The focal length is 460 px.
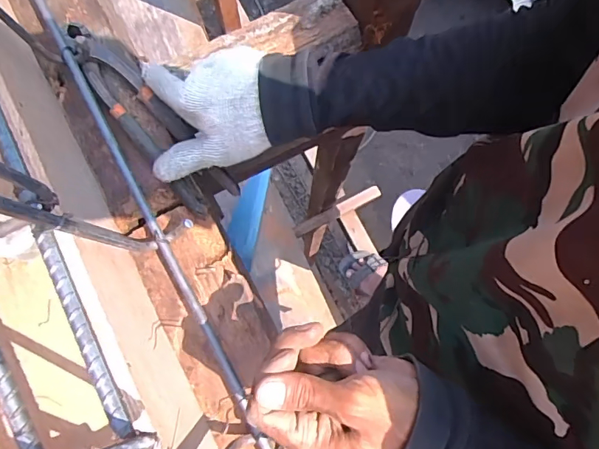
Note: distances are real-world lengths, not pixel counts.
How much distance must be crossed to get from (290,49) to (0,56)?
0.252 metres

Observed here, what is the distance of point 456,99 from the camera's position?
13.81 inches

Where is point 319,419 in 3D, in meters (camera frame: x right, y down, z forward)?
(0.012, 0.117, 0.277)

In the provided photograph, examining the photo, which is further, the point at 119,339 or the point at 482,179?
the point at 482,179

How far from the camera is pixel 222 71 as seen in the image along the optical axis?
37.5cm

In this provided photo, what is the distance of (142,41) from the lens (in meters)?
1.369

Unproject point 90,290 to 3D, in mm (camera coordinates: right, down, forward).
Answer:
(-139, 44, 306)

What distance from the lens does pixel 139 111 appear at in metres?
0.443

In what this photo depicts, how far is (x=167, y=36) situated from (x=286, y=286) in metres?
0.814

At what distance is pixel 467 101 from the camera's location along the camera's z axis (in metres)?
0.353

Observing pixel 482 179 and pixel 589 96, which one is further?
pixel 482 179

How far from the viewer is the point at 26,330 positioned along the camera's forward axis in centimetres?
30.5

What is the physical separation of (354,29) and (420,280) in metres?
0.257

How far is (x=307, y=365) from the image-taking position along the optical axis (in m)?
0.304

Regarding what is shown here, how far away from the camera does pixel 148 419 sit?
293 millimetres

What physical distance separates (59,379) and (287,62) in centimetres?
28.1

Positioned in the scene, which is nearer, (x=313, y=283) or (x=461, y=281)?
(x=461, y=281)

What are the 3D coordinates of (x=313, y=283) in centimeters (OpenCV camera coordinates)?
(3.9, 16.1, 125.1)

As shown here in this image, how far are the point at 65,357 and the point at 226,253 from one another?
178 mm

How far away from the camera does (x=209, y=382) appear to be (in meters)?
0.395

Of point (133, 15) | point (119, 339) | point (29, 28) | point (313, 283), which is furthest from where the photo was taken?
point (133, 15)

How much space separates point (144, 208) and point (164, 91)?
10.4 centimetres

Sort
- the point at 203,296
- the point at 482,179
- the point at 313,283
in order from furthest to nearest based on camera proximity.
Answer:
the point at 313,283
the point at 203,296
the point at 482,179
